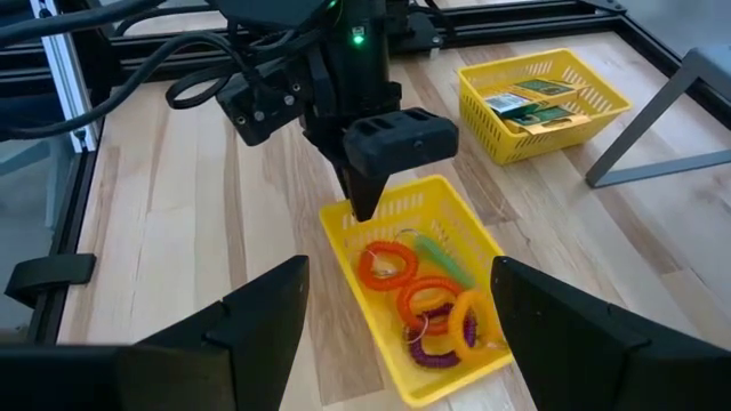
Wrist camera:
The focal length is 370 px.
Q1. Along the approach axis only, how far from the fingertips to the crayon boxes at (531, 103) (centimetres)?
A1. 29.5 centimetres more.

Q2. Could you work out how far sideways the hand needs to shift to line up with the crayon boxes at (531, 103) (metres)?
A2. 0.157 metres right, roughly.

